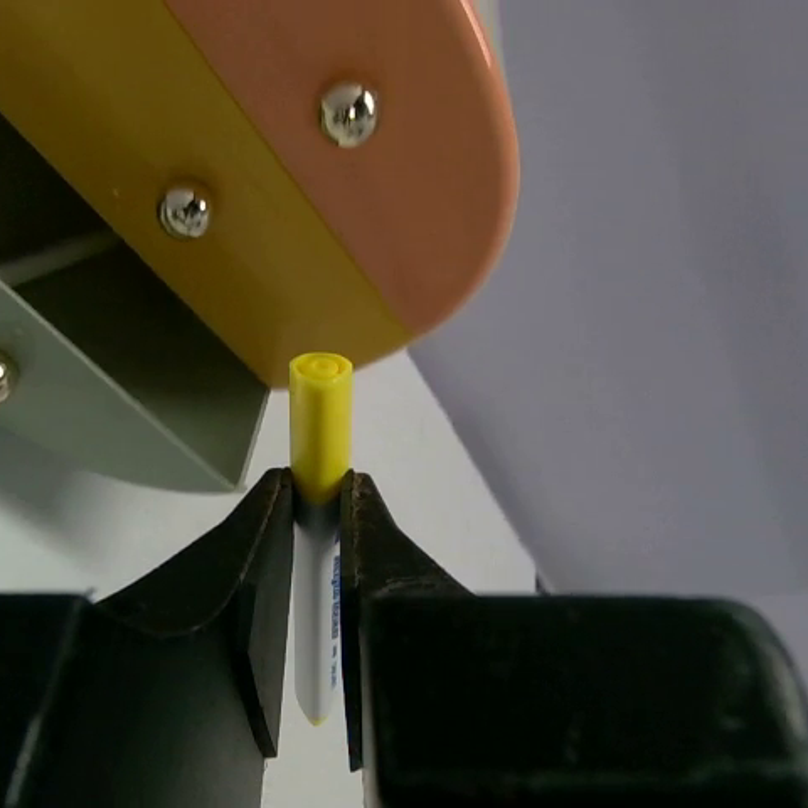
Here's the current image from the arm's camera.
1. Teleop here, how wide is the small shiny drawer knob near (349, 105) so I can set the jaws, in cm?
roughly 1.9 cm
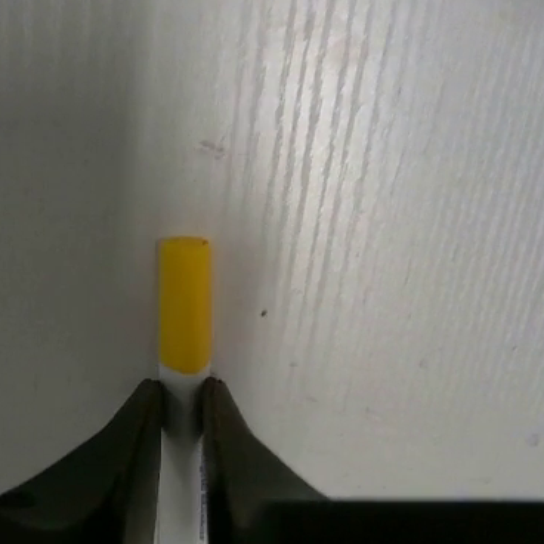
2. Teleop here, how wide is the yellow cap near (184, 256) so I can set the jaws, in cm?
roughly 1.2 cm
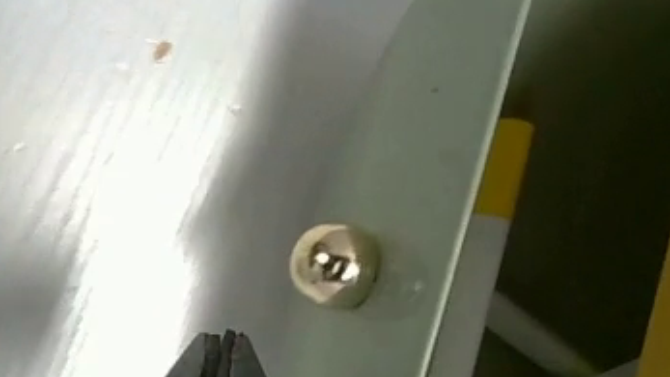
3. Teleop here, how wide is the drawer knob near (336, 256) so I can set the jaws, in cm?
roughly 2.1 cm
